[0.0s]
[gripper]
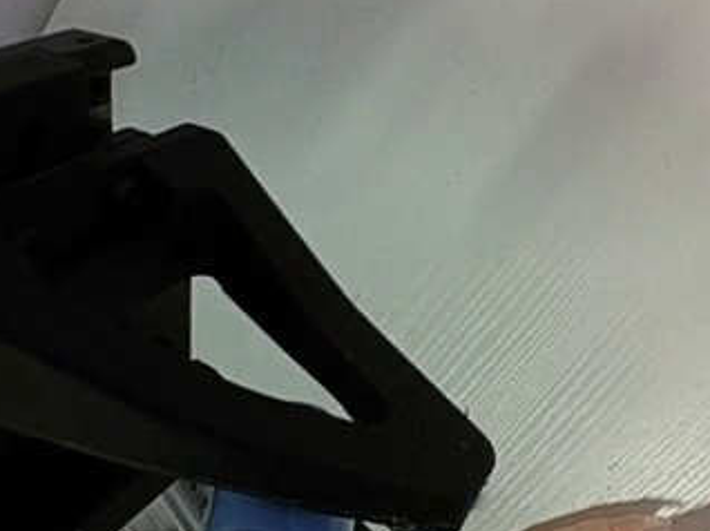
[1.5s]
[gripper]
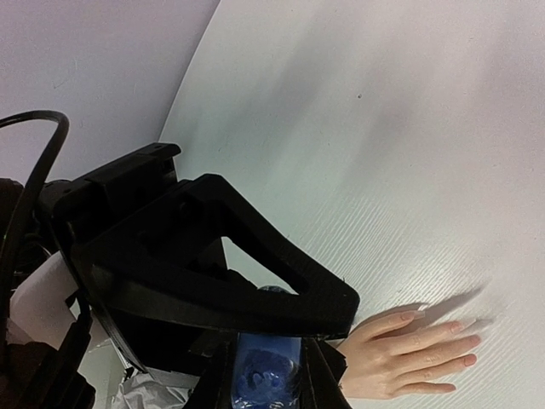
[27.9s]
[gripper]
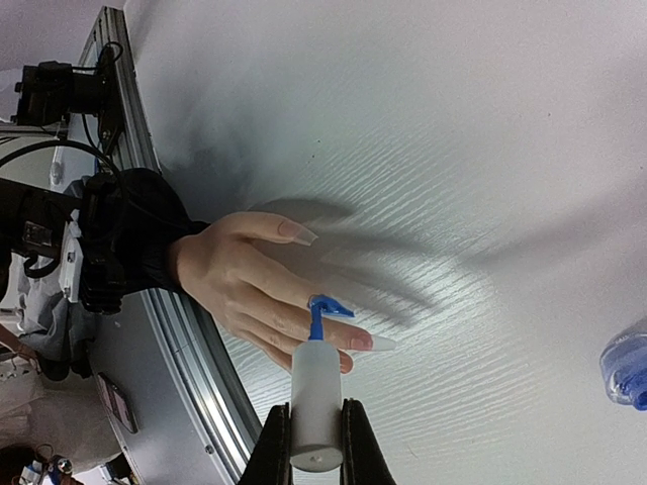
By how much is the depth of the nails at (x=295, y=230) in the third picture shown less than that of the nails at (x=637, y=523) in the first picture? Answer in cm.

8.4 cm.

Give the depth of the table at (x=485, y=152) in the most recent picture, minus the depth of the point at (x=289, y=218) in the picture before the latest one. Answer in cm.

-19.7 cm.

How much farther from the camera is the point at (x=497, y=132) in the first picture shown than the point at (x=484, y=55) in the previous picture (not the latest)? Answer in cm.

13.7 cm.

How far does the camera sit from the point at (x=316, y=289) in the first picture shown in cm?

Roughly 11.7 cm.

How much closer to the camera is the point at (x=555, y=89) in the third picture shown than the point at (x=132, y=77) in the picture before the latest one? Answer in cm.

31.4 cm.

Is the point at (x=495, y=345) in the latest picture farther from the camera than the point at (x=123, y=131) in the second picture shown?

No.

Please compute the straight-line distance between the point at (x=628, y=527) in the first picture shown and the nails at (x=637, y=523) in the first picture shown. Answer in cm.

Roughly 0.4 cm.

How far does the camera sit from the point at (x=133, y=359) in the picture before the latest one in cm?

Roughly 10.7 cm.

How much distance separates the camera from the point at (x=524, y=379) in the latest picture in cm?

Roughly 16.0 cm.

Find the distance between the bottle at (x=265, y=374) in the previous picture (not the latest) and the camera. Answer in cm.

Roughly 7.1 cm.

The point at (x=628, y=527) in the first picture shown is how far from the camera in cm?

Roughly 28.5 cm.

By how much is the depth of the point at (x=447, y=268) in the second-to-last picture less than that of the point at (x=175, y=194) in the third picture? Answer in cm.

9.6 cm.

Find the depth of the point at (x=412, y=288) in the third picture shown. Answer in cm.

Roughly 19.9 cm.

